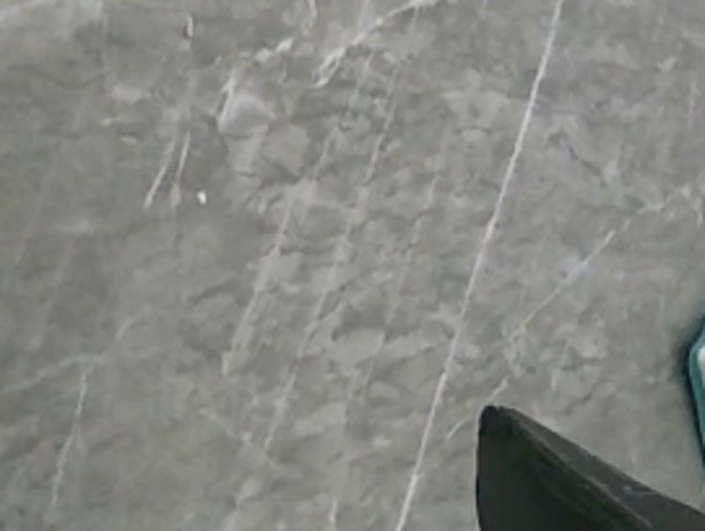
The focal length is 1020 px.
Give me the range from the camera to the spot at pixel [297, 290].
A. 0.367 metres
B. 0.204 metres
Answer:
A.
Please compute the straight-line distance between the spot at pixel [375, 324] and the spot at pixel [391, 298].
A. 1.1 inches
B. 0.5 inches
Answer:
B.
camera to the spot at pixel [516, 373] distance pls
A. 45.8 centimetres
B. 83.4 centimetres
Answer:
A.
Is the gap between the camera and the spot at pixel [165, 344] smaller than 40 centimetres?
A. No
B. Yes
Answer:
B.
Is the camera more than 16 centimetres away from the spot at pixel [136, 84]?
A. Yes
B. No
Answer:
A.
